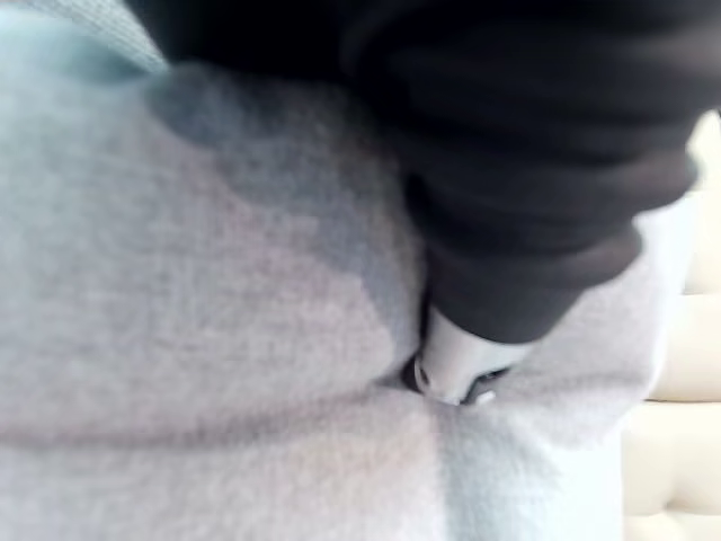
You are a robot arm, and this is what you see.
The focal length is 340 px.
Looking through the camera, point 424,282 is about 9.2 centimetres away.
Seen from the camera, point 69,303 lies at a depth of 6.8 centimetres.
The camera is separated from point 47,442 by 9.5 centimetres.
From where the picture was taken, point 174,370 is about 7.5 centimetres away.
The range from the camera to point 80,409 is 9.4 centimetres.
From the lens, point 141,100 is about 6.4 centimetres away.
Point 132,100 lies at roughly 6.4 centimetres from the camera.
